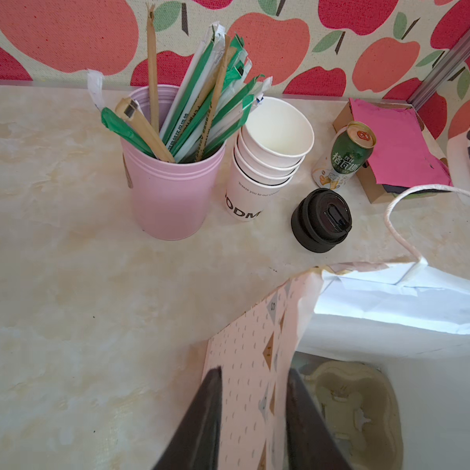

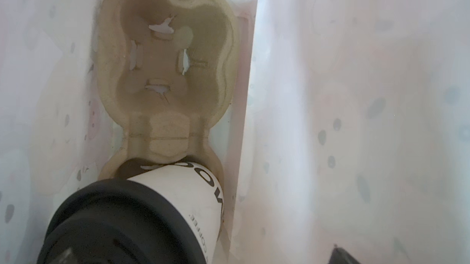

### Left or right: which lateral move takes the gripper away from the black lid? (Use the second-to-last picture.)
left

